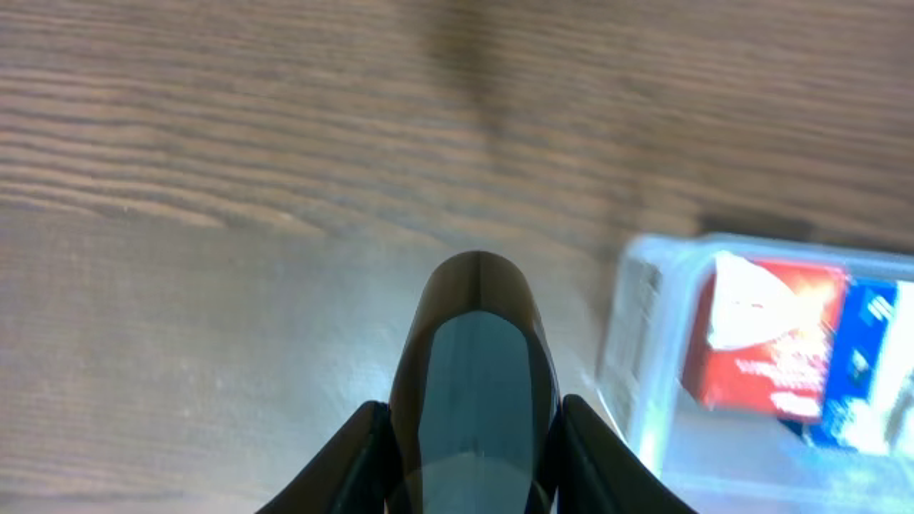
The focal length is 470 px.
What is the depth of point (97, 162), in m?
0.271
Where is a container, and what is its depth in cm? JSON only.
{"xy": [729, 457], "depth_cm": 30.4}
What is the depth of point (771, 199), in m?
0.277
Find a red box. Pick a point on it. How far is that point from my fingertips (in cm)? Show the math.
Where the fingertips would meet: pixel (456, 421), depth ≈ 9.5 cm
Red box: pixel (773, 300), depth ≈ 24.4 cm
Forward = object depth − fingertip depth = 24.4 − 9.5 = 14.9 cm
Right of the fingertips ≈ 16.7 cm
Down from the fingertips ≈ -1.1 cm
Straight-line distance = √(forward² + right² + down²) = √(14.9² + 16.7² + (-1.1)²) = 22.4 cm
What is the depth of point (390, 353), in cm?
29.1
